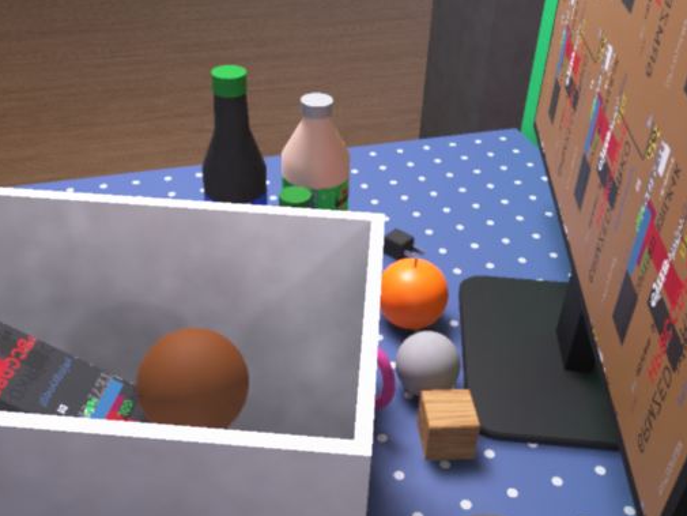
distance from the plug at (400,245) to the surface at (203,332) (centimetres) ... 40.0
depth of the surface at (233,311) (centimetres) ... 54.4
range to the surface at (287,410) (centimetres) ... 60.0
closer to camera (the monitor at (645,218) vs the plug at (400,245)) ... monitor
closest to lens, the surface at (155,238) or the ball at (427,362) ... surface at (155,238)
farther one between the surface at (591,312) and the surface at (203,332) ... surface at (591,312)
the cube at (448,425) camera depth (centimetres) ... 58.7
